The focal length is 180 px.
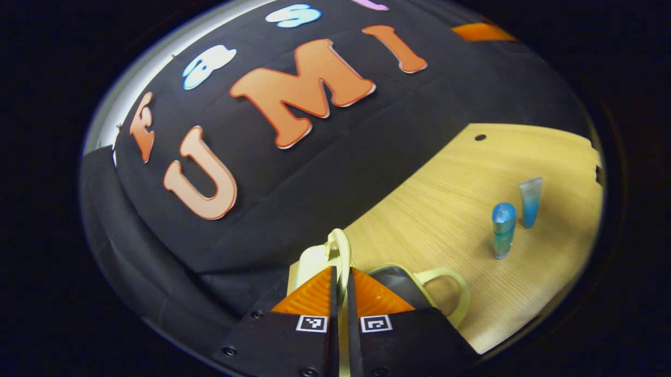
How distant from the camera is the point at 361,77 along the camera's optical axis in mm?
481

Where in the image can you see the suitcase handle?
[341,249]

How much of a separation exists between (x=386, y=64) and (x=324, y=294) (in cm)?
72.4

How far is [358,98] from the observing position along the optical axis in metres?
0.515

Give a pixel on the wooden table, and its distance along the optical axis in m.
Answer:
(461,178), 0.435 m

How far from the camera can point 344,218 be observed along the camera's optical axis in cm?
69.4

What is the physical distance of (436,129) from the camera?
2.004 ft

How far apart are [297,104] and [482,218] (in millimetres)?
621

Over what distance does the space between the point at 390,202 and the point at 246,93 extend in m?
0.664

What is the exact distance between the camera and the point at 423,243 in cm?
36.0

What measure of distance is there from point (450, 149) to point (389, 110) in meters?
0.317

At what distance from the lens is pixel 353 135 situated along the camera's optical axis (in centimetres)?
56.8

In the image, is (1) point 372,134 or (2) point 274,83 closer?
(2) point 274,83

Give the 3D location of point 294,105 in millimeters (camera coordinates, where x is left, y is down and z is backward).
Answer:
(131, -299, -485)

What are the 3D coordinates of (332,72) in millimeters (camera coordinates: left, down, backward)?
(14, -437, -459)

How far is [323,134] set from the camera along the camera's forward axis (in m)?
0.544

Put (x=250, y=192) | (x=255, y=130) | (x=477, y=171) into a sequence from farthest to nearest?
(x=250, y=192)
(x=255, y=130)
(x=477, y=171)

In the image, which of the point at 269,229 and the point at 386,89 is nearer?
the point at 386,89

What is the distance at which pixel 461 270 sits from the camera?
0.232 meters
